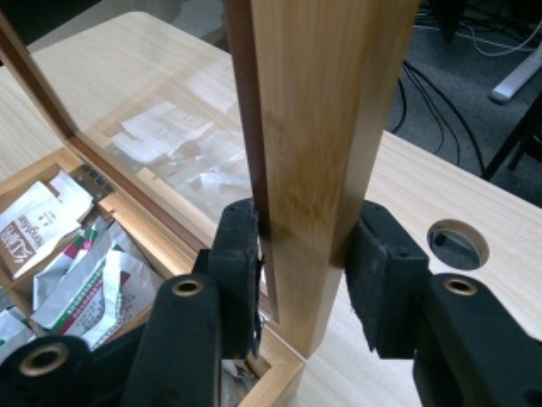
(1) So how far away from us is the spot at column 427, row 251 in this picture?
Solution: Roughly 0.306 m.
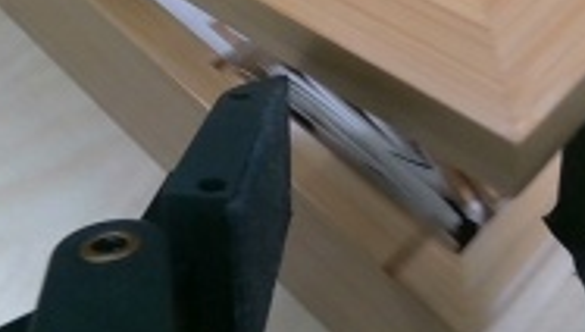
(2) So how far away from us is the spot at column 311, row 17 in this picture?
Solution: Roughly 0.091 m.
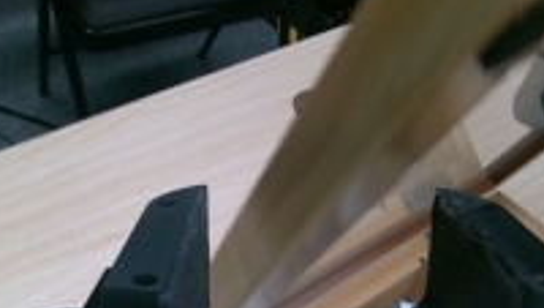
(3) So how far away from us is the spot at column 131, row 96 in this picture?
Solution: Roughly 1.472 m.
